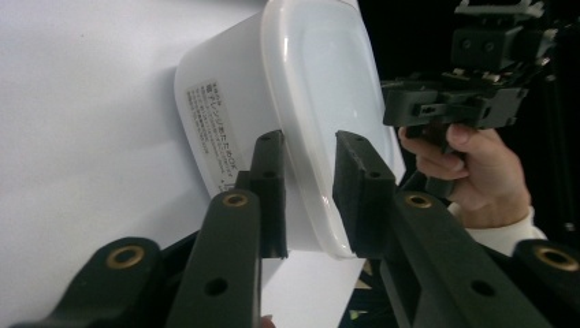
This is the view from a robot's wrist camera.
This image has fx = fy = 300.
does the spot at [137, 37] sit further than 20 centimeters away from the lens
no

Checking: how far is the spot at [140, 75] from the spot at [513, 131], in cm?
121.2 centimeters

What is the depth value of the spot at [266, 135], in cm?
10.0 centimeters

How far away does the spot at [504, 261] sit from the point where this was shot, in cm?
6.3 centimeters

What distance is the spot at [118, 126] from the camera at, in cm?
11.6 centimeters

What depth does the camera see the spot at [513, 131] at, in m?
1.009 meters

